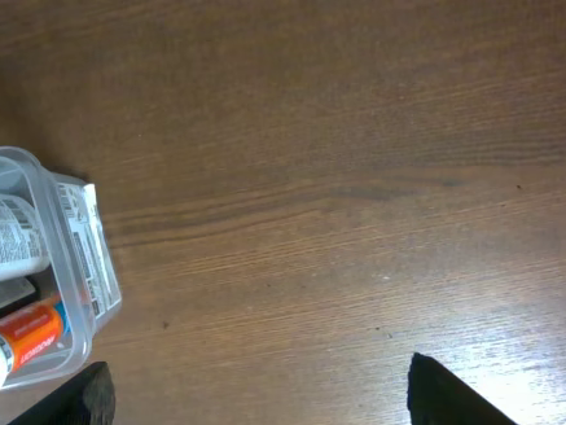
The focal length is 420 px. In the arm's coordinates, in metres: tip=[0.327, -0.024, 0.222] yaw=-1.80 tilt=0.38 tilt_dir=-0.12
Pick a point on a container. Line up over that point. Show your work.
Container: pixel (4, 170)
Going straight down, the gripper lands at: (257, 262)
Error right in the picture ≈ -0.143 m
Error up in the picture ≈ 0.062 m
Picture right, in the arm's axes = (cos(yaw), sin(yaw)) = (cos(-1.80), sin(-1.80)) = (-0.227, -0.974)
Picture up, in the arm's axes = (-sin(yaw), cos(yaw)) = (0.974, -0.227)
Move = error right · picture right + error up · picture up = -0.143 · (-0.227, -0.974) + 0.062 · (0.974, -0.227) = (0.093, 0.125) m
New position = tip + move = (0.327, -0.024) + (0.093, 0.125) = (0.420, 0.101) m
Length of the move = √(0.093² + 0.125²) = 0.156 m
Lined up to begin with (within 0.02 m)? 0.156 ≥ 0.02, so no
